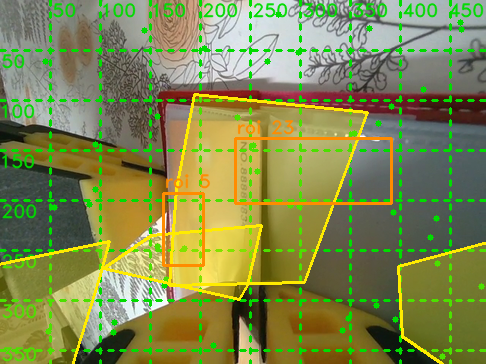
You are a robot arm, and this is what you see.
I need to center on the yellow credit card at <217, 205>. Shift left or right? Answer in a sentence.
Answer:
That's left.
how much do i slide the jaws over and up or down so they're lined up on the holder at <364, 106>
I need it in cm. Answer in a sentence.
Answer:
2.5 cm to the right and 5.9 cm up should do it.
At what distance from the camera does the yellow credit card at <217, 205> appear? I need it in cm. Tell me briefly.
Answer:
9.7 cm.
